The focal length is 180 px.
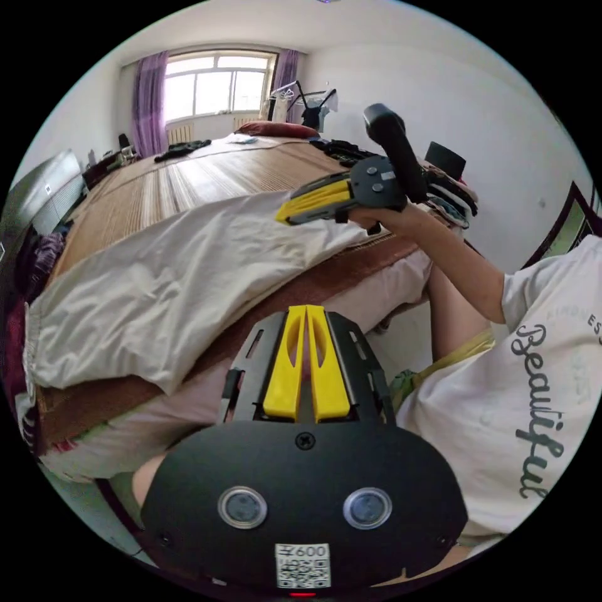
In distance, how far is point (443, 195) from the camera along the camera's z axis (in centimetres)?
78.1

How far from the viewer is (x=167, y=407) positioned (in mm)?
235

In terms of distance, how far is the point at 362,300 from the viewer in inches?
17.68

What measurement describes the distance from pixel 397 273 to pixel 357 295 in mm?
212

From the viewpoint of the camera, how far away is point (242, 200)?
0.535 m

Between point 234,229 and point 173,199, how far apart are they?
482mm

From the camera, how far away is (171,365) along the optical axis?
24.4cm

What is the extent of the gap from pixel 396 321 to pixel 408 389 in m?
0.996

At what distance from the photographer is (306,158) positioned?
1.045 meters

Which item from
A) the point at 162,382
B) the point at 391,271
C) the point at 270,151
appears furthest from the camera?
the point at 270,151

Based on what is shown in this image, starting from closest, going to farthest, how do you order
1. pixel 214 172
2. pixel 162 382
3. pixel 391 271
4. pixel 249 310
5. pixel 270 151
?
pixel 162 382, pixel 249 310, pixel 391 271, pixel 214 172, pixel 270 151

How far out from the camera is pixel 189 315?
11.74 inches

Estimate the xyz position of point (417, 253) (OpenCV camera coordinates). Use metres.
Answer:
(0.454, -0.218, 0.607)

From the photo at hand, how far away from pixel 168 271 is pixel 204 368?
257 mm

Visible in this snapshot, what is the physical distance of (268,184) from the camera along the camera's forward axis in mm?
712

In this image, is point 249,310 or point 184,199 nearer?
point 249,310

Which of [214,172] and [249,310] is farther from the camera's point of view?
[214,172]

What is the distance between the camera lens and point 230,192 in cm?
63.5

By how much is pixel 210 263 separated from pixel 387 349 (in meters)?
1.365

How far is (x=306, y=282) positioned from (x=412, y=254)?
47.1cm

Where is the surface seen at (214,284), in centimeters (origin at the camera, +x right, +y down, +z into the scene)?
(-19.5, -5.0, 35.1)

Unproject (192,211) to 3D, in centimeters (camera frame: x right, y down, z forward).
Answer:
(-35.5, -30.3, 44.9)

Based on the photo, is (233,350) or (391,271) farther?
(391,271)
